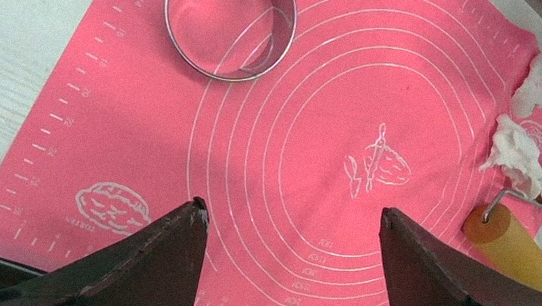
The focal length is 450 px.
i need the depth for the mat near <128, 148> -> Around 0.272 m.
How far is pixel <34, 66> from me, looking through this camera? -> Around 0.249 m.
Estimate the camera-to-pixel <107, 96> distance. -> Around 0.262 m.
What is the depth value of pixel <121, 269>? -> Around 0.092 m.
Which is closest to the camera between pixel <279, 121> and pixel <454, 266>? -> Pixel <454, 266>.
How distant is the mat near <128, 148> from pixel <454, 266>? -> Around 0.221 m.
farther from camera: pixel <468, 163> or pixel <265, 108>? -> Pixel <468, 163>.
